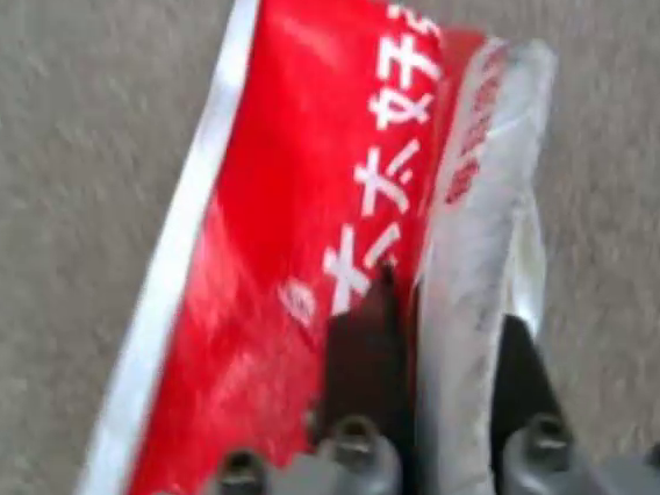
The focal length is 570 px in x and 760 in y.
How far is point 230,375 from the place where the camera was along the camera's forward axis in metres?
0.136

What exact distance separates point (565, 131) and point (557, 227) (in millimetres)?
24

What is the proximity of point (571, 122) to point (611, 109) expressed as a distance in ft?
0.049

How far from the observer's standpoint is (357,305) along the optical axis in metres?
0.137

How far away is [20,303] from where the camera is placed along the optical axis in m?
0.150

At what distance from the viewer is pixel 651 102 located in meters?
0.180

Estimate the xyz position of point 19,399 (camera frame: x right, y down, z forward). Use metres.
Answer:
(-0.077, 0.029, 0.144)

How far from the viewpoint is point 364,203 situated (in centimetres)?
14.2

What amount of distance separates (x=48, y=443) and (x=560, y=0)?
0.593 feet

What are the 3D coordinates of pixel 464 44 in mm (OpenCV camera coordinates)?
(35, -39, 148)

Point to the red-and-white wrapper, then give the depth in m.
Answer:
(308, 215), 0.143 m

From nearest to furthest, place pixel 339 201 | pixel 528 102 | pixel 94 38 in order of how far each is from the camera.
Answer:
pixel 528 102, pixel 339 201, pixel 94 38

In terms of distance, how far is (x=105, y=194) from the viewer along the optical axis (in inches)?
6.24

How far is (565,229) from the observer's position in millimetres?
168

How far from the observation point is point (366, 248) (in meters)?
0.139

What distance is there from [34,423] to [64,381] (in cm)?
1.0

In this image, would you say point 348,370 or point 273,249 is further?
point 273,249

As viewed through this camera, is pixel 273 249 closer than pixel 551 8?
Yes
